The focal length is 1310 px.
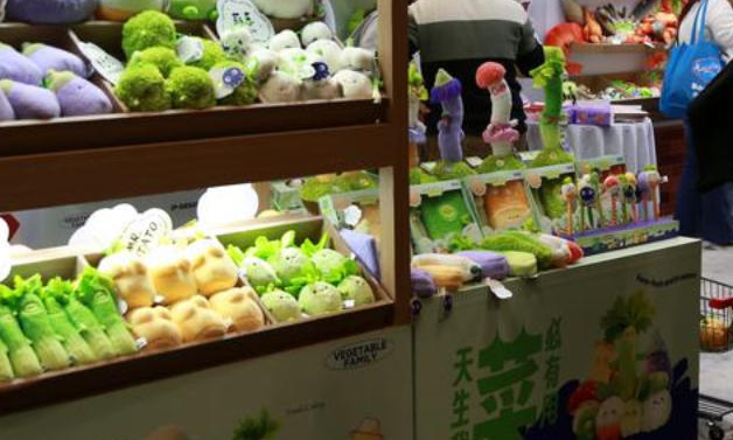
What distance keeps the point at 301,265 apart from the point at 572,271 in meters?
0.87

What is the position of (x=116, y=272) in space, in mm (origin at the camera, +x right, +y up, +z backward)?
(-600, -126, -3237)

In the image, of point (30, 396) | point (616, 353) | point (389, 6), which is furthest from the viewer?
point (616, 353)

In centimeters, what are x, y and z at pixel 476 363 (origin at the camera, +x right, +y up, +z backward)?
(31, -40, -370)

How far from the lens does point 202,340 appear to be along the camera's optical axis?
3148 millimetres

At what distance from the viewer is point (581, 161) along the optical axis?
14.1ft

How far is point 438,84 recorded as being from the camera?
4028mm

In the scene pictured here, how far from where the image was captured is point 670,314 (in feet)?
13.7

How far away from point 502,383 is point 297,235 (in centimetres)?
72

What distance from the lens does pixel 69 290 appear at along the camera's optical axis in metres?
3.16

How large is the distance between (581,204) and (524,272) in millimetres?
519

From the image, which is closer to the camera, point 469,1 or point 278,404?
point 278,404

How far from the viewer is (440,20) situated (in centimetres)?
483

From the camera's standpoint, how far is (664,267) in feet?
13.6

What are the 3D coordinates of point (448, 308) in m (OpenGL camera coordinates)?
(0.23, -0.24, -3.61)

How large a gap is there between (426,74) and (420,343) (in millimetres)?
1614

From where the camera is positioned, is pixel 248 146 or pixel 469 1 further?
pixel 469 1

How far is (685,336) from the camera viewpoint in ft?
13.9

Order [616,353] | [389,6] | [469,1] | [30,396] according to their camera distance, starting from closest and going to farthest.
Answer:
[30,396] < [389,6] < [616,353] < [469,1]

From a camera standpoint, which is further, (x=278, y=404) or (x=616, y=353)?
(x=616, y=353)

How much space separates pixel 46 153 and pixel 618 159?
2.16 meters

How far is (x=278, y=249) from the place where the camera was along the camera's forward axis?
11.6 feet

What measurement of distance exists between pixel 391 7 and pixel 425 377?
1.00m
